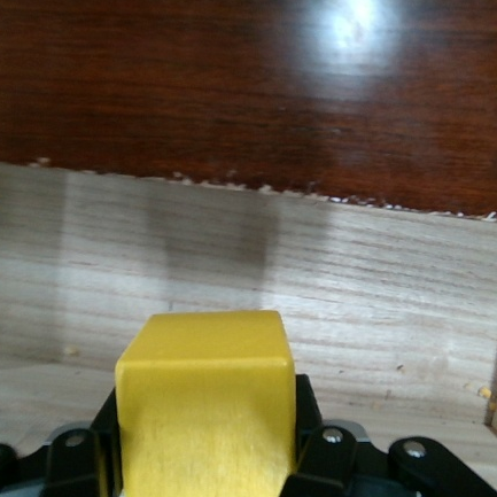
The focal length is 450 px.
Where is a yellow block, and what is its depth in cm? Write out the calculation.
Position in the image: (207, 380)
Endpoints: (118, 409), (294, 409)
Size in the image = 294 - 118 = 176 px
Real size ≈ 5.0 cm
Depth = focal length × real size / size in the image = 450 × 5.0 / 176 = 12.8 cm
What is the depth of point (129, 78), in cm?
13.9
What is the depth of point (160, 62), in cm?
13.8
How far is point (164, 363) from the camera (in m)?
0.127
